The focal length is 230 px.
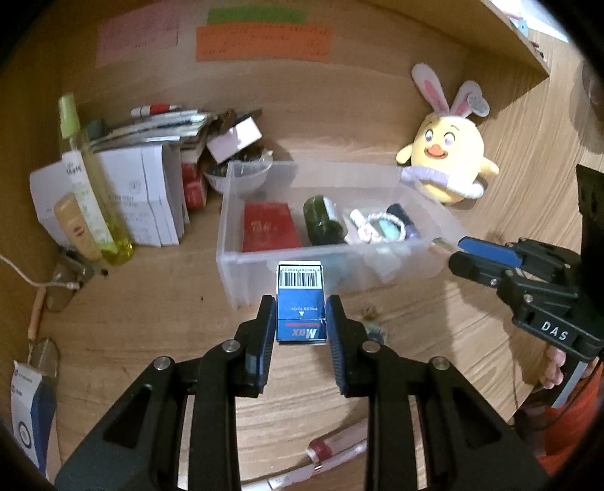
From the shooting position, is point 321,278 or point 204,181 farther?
point 204,181

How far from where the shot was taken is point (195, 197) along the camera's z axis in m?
0.294

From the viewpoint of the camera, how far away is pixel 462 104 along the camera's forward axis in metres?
0.314

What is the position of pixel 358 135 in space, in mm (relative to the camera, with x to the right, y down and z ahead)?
(110, -210, 406)

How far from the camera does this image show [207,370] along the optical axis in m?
0.064

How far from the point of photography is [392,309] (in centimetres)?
23.0

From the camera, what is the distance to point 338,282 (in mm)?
222

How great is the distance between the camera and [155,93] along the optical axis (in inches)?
9.87

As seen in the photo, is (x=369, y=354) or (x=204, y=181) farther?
(x=204, y=181)

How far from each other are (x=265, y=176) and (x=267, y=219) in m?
0.069

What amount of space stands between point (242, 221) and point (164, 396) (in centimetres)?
22.6

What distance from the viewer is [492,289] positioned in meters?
0.255

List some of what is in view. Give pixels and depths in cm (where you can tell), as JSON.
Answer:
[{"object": "spray bottle", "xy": [87, 178]}, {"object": "small blue box", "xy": [301, 302], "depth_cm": 12.6}, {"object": "clear plastic bin", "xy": [264, 261]}]

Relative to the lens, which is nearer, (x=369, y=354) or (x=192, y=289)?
(x=369, y=354)

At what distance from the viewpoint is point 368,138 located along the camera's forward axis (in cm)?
41.5

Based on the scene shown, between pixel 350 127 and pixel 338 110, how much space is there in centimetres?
4.3

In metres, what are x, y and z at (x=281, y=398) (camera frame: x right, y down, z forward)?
(-0.017, 0.126, 0.160)

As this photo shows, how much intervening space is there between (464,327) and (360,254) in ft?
0.562
